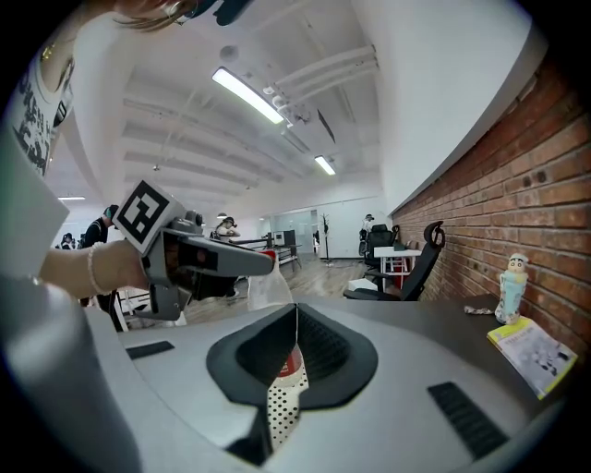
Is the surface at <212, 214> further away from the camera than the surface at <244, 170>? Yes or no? yes
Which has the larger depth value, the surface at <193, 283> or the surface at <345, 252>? surface at <345, 252>
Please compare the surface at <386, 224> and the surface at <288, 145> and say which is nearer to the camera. surface at <288, 145>
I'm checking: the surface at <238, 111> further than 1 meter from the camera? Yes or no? yes
